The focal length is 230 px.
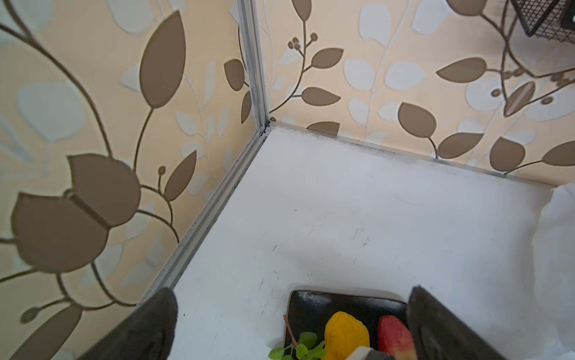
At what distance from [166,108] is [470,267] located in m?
0.617

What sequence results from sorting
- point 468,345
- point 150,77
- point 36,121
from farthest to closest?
point 150,77, point 36,121, point 468,345

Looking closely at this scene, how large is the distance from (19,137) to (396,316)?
53.0 cm

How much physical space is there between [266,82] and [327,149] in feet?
0.825

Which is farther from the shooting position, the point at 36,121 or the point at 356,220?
the point at 356,220

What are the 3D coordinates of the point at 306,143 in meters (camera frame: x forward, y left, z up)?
(0.651, -0.054, 0.098)

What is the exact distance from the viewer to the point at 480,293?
0.405 metres

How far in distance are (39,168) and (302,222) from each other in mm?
403

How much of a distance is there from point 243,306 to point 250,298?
0.017 metres

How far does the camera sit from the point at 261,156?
2.055 ft

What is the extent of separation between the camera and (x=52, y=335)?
332 mm

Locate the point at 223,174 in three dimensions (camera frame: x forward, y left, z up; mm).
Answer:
(636, 174, 16)

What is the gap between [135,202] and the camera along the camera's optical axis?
0.398 metres

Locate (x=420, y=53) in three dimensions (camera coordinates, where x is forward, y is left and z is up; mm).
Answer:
(465, -279, 247)

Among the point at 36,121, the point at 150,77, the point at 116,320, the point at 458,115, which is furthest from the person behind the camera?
the point at 458,115

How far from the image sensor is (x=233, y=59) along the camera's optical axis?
0.549 meters

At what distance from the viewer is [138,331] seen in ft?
0.247

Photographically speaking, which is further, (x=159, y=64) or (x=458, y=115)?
(x=458, y=115)

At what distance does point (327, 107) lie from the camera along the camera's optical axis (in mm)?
639

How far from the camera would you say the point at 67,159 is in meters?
0.288

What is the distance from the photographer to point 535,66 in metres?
0.411

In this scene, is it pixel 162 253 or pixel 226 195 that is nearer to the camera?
pixel 162 253

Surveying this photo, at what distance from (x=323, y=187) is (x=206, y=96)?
325 millimetres
